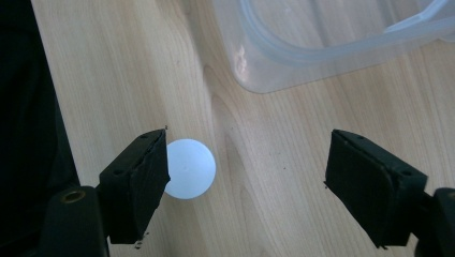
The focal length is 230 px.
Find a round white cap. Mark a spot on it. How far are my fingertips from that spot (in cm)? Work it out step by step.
Where the fingertips would meet: at (245, 141), depth ≈ 11.2 cm
Round white cap: at (191, 169), depth ≈ 15.5 cm
Forward = object depth − fingertip depth = 15.5 − 11.2 = 4.3 cm
Right of the fingertips ≈ -3.2 cm
Down from the fingertips ≈ 2.1 cm
Total distance = √(forward² + right² + down²) = √(4.3² + (-3.2)² + 2.1²) = 5.8 cm
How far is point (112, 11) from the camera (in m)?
0.214
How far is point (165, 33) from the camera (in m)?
0.216
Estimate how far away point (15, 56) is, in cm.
24.3
